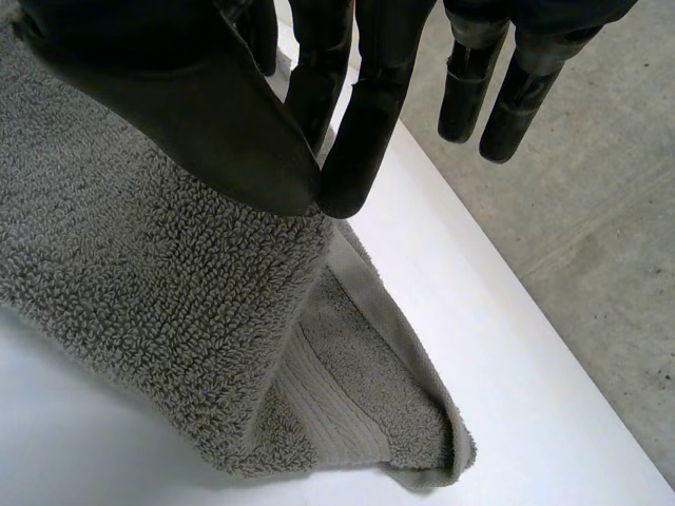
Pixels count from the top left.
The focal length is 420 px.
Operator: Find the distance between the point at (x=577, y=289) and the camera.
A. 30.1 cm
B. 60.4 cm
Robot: B. 60.4 cm
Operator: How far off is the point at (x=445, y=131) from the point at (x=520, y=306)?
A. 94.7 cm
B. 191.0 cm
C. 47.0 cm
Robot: C. 47.0 cm
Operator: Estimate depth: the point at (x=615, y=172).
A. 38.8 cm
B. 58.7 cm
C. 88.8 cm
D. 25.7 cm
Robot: B. 58.7 cm
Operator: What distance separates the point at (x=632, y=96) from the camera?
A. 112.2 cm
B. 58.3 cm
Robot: B. 58.3 cm
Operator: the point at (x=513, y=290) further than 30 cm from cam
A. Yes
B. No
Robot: A. Yes
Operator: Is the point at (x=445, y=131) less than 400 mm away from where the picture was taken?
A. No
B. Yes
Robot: B. Yes
